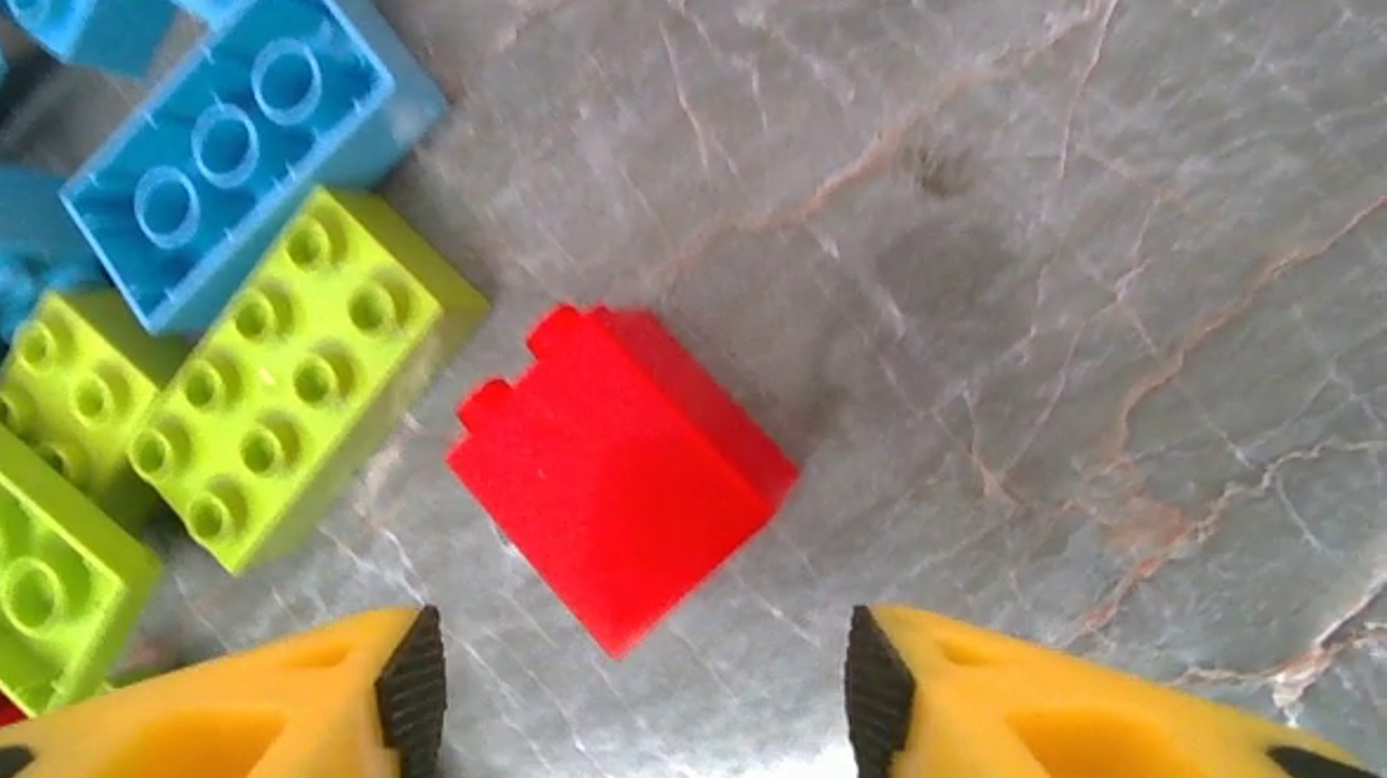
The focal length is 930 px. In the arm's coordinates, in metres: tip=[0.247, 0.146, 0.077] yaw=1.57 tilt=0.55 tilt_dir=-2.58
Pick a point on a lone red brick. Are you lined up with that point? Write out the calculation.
Lone red brick: pixel (621, 472)
Going straight down, the gripper lands at: (722, 561)
Gap right in the image ≈ -0.014 m
Gap up in the image ≈ 0.011 m
Image right, in the arm's axes = (cos(yaw), sin(yaw)) = (cos(1.57), sin(1.57)) = (0.001, 1.000)
Image up, in the arm's axes = (-sin(yaw), cos(yaw)) = (-1.000, 0.001)
Move = gap right × image right + gap up × image up = -0.014 × (0.001, 1.000) + 0.011 × (-1.000, 0.001) = (-0.011, -0.014) m
Goal = tip + move = (0.247, 0.146) + (-0.011, -0.014) = (0.236, 0.132) m
Length of the move = √((-0.011)² + (-0.014)²) = 0.018 m
Lined up (within 0.02 m)? 0.018 < 0.02, so yes
